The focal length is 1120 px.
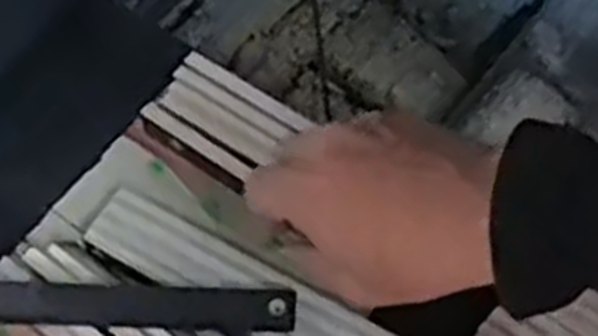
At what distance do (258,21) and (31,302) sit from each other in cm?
31.1

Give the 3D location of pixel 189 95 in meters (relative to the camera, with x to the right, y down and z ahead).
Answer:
(-0.060, -0.040, 0.613)

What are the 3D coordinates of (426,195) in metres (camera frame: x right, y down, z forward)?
(0.049, 0.011, 0.433)

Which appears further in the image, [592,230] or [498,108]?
[498,108]

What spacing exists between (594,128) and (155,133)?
300 millimetres

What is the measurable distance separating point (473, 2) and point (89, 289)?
418mm

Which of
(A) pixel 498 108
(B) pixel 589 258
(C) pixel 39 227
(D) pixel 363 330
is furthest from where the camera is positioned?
(A) pixel 498 108

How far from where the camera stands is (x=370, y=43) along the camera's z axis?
2.604ft

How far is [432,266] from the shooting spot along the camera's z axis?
1.431 feet

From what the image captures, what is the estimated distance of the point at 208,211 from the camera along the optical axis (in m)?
0.59

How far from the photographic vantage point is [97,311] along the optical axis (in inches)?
21.33

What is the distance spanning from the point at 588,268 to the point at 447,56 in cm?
40.7

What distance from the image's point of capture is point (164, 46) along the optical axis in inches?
26.01

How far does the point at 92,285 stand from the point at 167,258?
0.04 m

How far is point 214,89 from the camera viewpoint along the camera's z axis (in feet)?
2.02

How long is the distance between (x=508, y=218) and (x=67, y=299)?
232 mm

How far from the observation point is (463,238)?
0.42 meters

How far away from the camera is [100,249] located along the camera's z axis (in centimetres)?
56.4

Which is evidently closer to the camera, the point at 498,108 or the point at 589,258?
the point at 589,258

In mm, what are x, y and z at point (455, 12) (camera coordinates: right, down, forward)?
(116, -115, 836)

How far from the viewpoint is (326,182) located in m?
0.45

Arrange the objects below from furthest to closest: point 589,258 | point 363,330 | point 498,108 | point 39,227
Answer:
point 498,108
point 39,227
point 363,330
point 589,258

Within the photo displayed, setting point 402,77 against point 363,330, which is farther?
point 402,77
